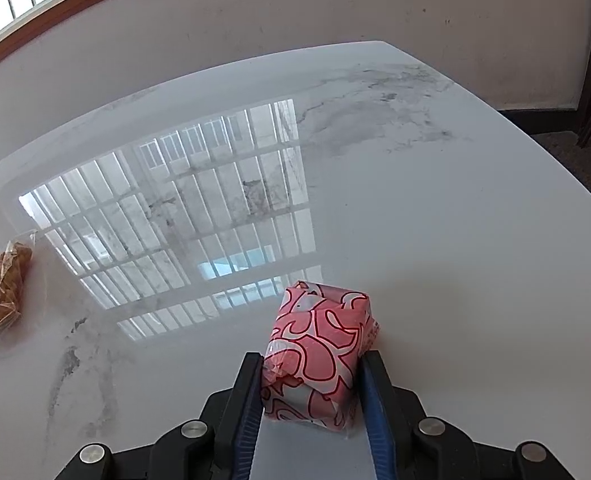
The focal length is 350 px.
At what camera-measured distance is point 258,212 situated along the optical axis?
201mm

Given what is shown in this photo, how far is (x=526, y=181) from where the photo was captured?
0.630 feet

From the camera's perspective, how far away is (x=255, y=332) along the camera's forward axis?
144mm

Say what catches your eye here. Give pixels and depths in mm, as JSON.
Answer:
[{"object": "pink-patterned wrapper", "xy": [319, 341], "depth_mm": 107}, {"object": "glossy marble-look table", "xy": [482, 240], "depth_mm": 162}]

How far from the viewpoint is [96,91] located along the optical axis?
3.020 ft

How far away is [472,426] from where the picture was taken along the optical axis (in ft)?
0.328

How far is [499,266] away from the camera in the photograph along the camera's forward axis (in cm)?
14.8

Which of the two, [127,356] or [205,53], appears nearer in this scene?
[127,356]

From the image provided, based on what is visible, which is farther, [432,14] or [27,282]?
[432,14]

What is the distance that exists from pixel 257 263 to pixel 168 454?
115 millimetres

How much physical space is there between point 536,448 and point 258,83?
0.409 m

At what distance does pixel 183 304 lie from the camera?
0.527ft

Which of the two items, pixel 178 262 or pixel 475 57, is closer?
pixel 178 262

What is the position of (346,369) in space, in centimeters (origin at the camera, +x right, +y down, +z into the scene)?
(1.6, 4.0, 10.2)

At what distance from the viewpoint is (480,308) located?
0.134 meters

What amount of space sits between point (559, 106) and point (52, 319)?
6.505 feet

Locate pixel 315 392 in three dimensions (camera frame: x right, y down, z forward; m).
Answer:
(0.006, 0.046, 0.098)

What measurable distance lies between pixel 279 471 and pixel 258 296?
7.8 cm
